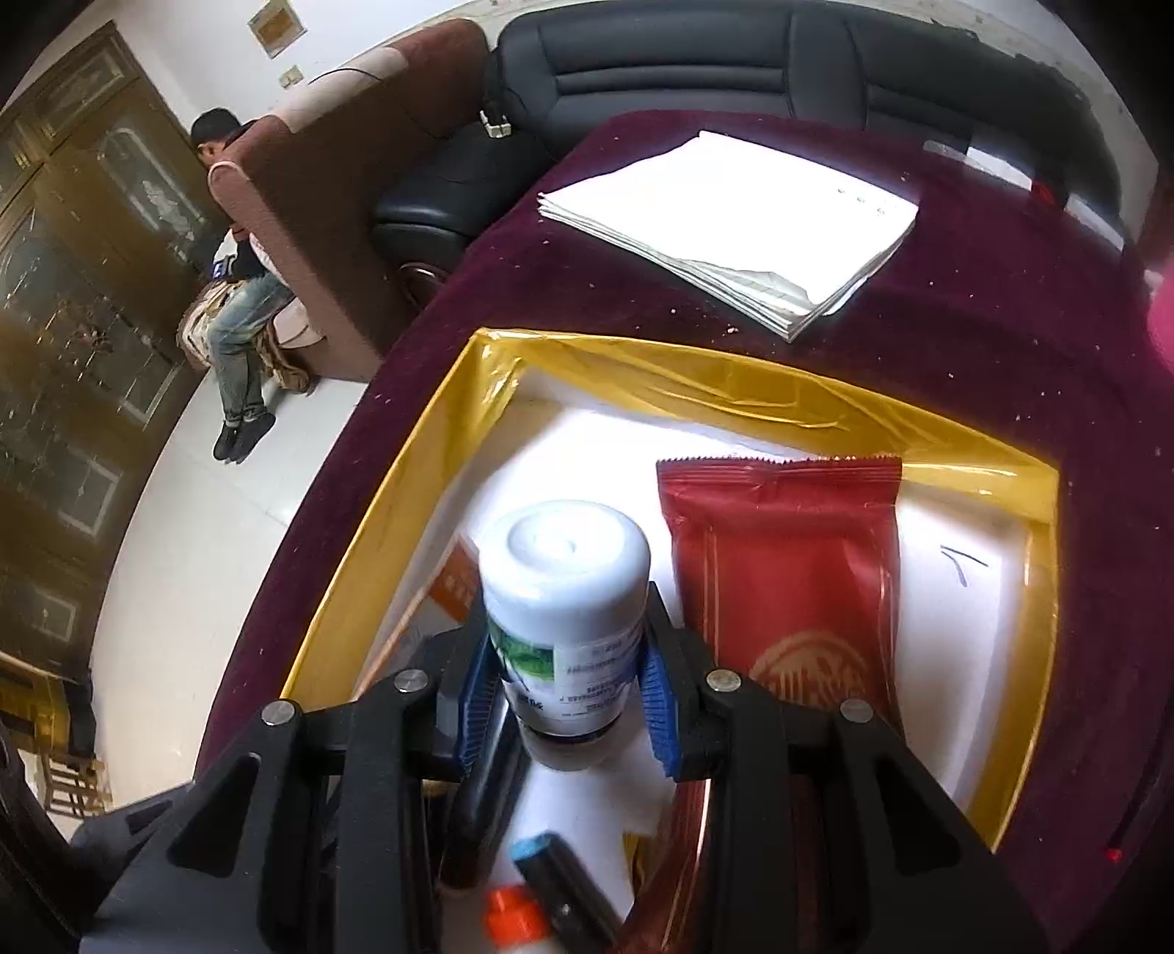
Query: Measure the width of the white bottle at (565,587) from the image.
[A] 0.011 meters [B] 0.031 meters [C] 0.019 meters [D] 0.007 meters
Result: B
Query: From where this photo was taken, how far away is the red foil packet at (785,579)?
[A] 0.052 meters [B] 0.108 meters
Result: B
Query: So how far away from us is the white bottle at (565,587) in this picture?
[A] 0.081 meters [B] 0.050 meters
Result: A
